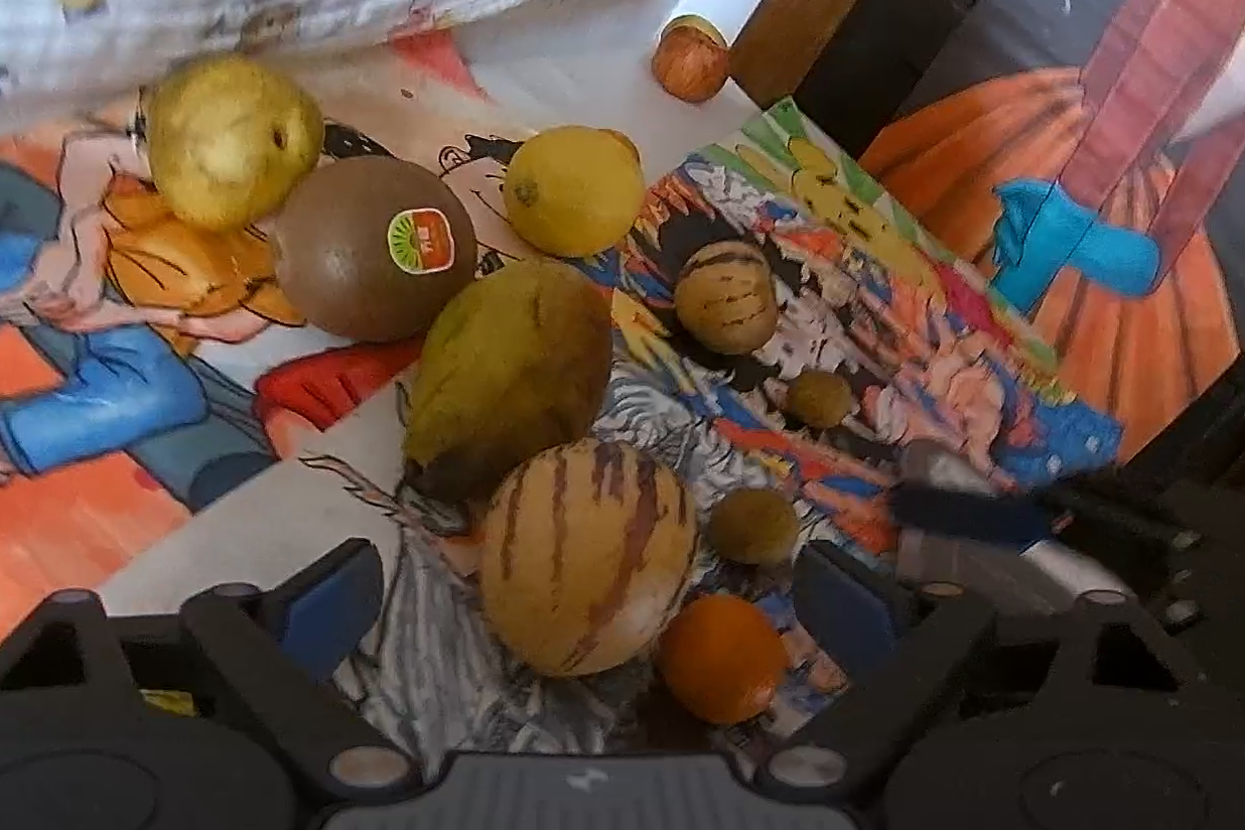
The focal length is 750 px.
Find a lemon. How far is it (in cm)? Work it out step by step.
Location: (573, 189)
Edge pixels: (503, 192), (645, 192)
Apparent size = 645 - 503 = 142 px
True size ≈ 5.6 cm
Depth = focal length × true size / apparent size = 750 × 5.6 / 142 = 29.6 cm
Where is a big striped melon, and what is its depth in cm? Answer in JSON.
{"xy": [588, 557], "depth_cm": 14.5}
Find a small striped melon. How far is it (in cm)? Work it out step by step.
Location: (726, 297)
Edge pixels: (718, 242), (732, 356)
Apparent size = √((732 - 718)² + (356 - 242)²) = 115 px
True size ≈ 4.6 cm
Depth = focal length × true size / apparent size = 750 × 4.6 / 115 = 30.0 cm
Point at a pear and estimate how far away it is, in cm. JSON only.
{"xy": [231, 144], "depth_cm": 18.2}
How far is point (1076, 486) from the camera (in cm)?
20.7
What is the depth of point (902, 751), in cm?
6.1
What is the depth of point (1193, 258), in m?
0.71
